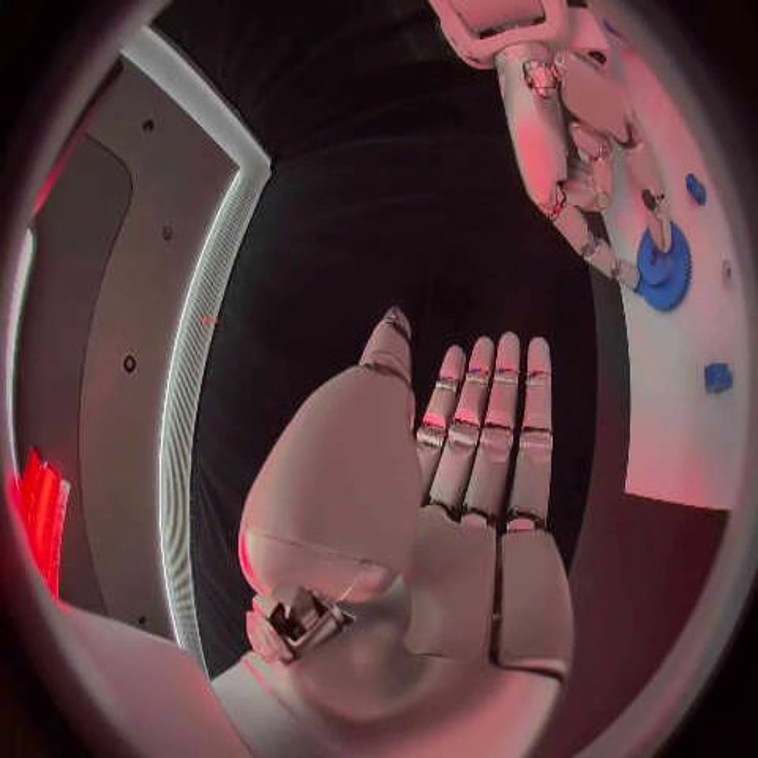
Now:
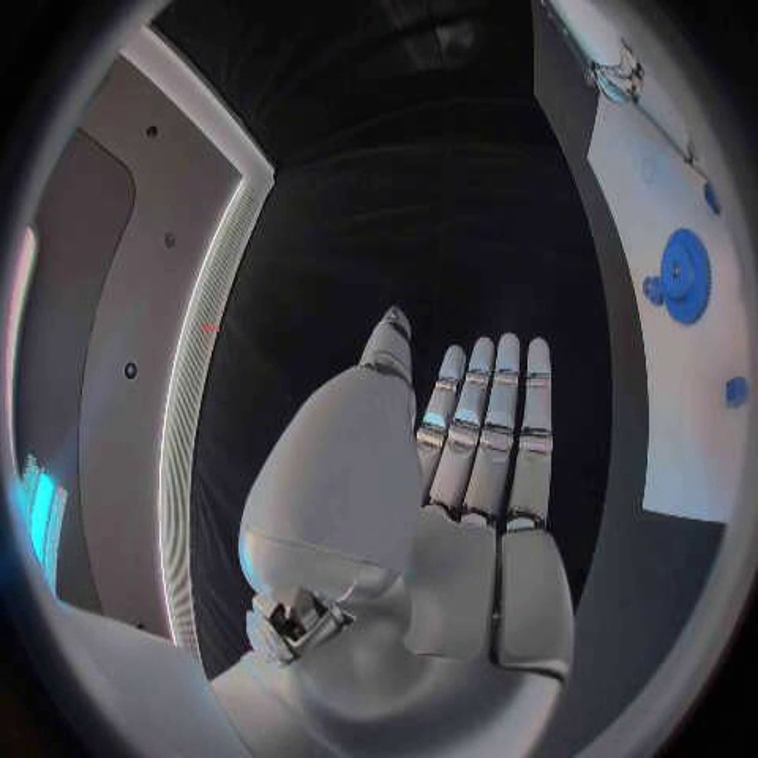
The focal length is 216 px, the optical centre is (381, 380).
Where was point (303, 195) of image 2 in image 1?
[301, 185]
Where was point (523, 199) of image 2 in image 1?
[520, 192]
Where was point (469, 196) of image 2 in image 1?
[466, 188]
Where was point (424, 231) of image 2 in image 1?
[420, 222]
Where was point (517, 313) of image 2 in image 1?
[513, 310]
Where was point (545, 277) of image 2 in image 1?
[540, 269]
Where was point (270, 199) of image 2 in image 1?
[267, 190]
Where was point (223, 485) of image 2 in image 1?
[222, 474]
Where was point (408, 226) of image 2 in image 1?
[404, 217]
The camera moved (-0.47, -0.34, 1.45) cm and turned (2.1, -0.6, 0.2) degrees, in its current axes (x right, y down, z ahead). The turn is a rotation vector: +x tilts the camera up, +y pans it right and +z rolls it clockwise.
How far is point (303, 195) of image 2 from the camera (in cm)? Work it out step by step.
Match in image 1: (301, 185)
Lens distortion: too large to triangulate
Estimated depth ≈ 103.2 cm
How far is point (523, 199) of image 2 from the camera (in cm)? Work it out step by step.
Match in image 1: (520, 192)
Lens distortion: too large to triangulate
Estimated depth ≈ 62.9 cm
